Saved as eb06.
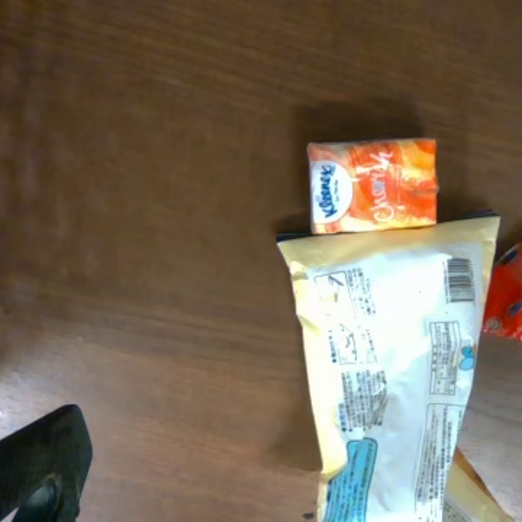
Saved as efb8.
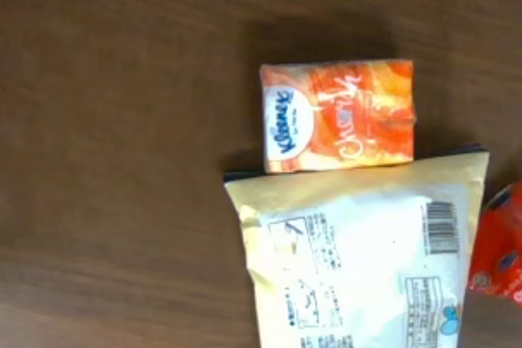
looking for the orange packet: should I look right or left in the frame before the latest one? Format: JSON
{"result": "right"}
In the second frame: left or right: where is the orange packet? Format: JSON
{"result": "right"}
